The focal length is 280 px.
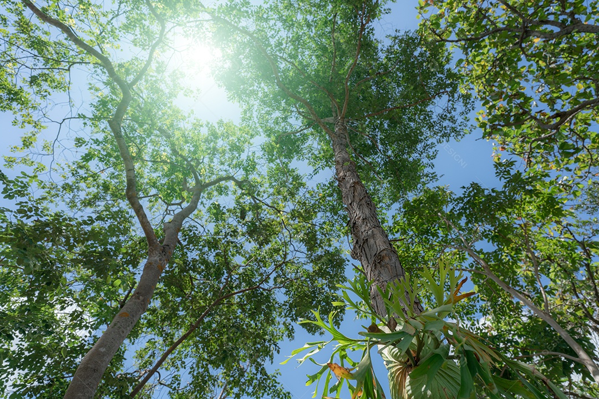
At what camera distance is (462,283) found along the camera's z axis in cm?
122

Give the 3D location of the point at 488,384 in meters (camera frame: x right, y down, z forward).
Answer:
(0.58, 0.57, 0.86)

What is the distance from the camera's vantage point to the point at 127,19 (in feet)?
21.0

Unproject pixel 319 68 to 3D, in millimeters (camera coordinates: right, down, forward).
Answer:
(547, -3543, 7598)

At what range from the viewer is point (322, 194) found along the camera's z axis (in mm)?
8016

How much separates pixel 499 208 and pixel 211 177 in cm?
775

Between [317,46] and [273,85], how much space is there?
154 cm

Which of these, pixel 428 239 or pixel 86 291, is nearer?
pixel 86 291

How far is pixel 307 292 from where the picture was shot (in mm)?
7219

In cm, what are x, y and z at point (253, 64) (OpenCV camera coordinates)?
(-121, -357, 743)

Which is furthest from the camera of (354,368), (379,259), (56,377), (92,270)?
(56,377)

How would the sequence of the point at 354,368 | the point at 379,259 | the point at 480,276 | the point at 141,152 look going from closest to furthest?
the point at 354,368, the point at 379,259, the point at 480,276, the point at 141,152

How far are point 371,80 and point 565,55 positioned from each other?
406cm

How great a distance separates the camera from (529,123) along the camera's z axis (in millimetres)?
5273

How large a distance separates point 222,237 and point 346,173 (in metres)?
5.44

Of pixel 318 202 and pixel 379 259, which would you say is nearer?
pixel 379 259

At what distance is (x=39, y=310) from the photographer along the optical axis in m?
3.82

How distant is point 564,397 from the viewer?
887 mm

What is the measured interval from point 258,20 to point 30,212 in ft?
20.4

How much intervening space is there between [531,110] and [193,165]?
818cm

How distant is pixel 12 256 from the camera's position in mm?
2893

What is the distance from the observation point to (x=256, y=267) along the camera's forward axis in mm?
7824

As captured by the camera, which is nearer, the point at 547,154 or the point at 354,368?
the point at 354,368
